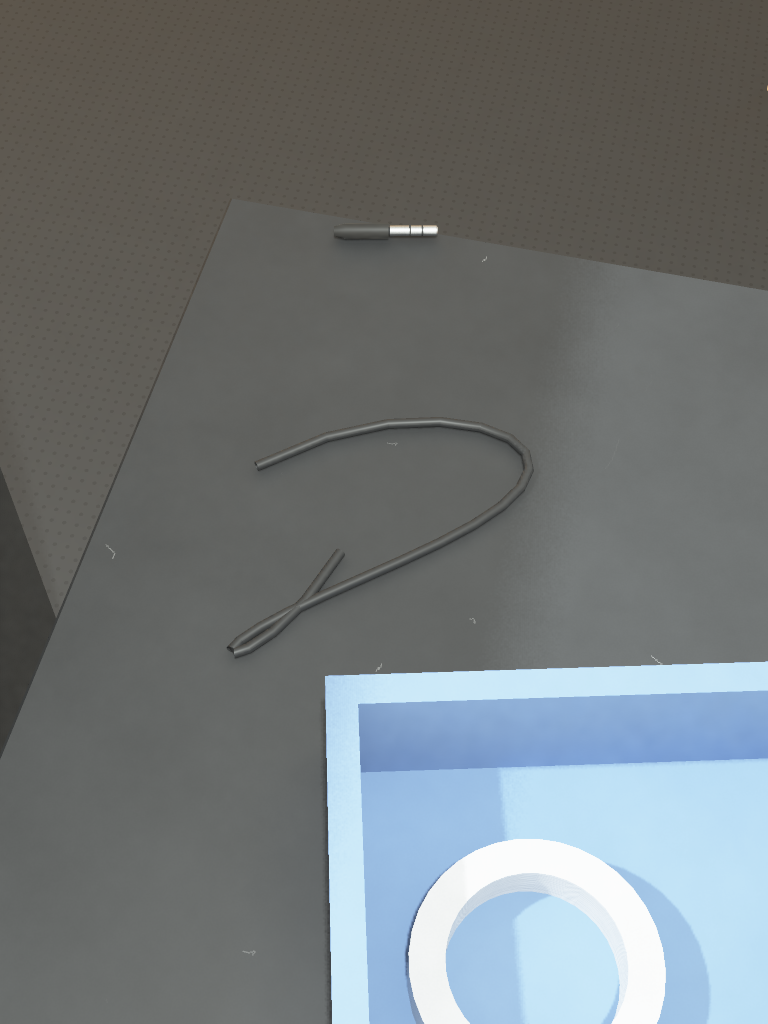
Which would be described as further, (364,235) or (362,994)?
(364,235)

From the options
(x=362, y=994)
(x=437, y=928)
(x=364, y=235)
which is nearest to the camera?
(x=362, y=994)

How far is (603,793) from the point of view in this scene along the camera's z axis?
64.4 cm

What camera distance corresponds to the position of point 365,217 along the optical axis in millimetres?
1983

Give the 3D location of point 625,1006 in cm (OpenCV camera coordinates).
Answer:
(9.9, 20.2, 56.7)

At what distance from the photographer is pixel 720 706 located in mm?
606

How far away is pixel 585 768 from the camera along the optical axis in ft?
2.135

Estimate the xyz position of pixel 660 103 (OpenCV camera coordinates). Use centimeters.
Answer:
(42.4, -62.6, 212.9)

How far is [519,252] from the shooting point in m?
0.842

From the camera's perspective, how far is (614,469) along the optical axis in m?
0.752

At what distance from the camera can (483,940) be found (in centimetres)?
60.5

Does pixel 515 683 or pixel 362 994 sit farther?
pixel 515 683

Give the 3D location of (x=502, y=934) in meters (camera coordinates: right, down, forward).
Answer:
(0.052, 0.184, 0.607)

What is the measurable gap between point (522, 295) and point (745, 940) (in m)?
0.389

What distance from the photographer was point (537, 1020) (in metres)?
0.587

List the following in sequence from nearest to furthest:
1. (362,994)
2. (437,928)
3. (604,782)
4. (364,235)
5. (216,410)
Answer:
(362,994) < (437,928) < (604,782) < (216,410) < (364,235)

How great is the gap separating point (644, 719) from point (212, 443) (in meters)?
0.285

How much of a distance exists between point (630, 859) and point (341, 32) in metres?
1.845

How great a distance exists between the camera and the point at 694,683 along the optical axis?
1.956 ft

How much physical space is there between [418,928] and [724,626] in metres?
0.227

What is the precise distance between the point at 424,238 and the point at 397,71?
141.5cm

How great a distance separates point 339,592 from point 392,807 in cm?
11.7
